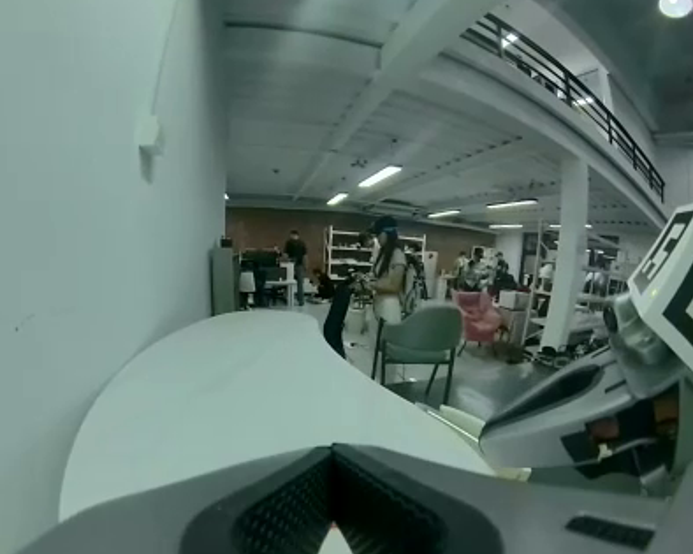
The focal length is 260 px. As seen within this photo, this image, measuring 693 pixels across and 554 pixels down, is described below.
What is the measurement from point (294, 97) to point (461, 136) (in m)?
2.042

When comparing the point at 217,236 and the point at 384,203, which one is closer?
the point at 217,236

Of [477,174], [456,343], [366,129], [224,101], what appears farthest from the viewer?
[477,174]

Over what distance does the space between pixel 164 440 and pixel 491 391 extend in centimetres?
233.8

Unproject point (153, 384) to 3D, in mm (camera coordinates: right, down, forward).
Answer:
(-389, 209, 430)

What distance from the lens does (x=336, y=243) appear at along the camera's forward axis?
4846 millimetres

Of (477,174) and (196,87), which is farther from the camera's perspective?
(477,174)

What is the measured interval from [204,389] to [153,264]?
47.2 cm

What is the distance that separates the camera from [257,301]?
378.0 centimetres

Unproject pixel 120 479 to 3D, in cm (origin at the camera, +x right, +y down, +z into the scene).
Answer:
(-27.3, 23.7, 19.9)

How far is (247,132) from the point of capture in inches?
119.00

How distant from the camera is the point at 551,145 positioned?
92.42 inches

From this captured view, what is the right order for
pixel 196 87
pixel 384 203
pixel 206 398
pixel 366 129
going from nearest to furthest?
pixel 206 398, pixel 196 87, pixel 366 129, pixel 384 203

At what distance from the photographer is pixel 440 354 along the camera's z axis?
1.530 metres

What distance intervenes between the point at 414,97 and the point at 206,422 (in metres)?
2.962

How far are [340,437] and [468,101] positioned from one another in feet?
8.260

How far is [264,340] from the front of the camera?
76.1cm

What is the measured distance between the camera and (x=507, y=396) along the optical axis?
1.865 meters

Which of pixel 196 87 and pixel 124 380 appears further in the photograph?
pixel 196 87

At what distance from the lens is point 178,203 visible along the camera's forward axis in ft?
3.039

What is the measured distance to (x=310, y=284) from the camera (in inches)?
194.51

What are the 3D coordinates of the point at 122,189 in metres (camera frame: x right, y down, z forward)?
(-0.505, -0.219, 0.487)

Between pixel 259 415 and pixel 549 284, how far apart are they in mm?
4163
